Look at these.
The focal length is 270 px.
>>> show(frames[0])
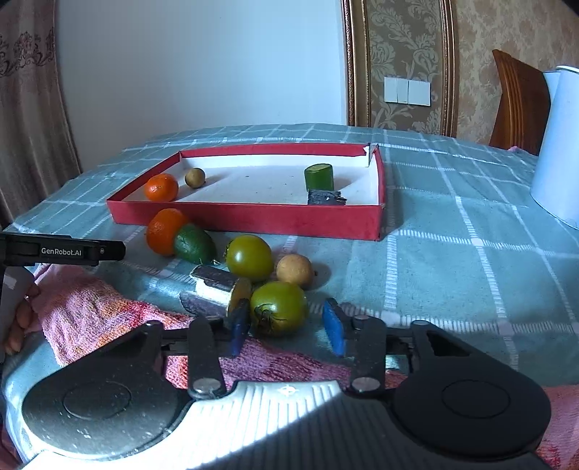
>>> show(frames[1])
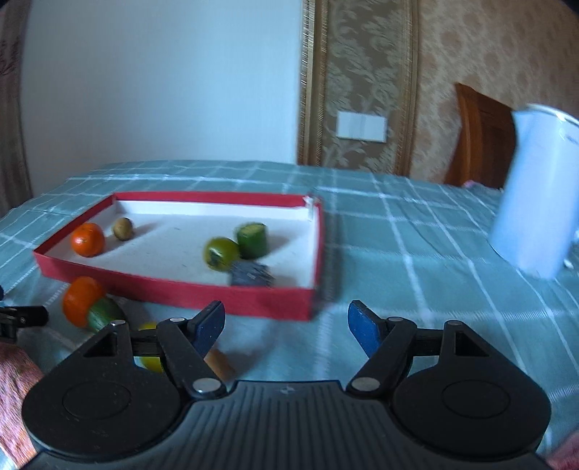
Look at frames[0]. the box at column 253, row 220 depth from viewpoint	9 inches
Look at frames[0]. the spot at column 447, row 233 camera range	9 inches
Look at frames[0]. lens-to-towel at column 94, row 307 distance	6 inches
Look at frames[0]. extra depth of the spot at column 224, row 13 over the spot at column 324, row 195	18 inches
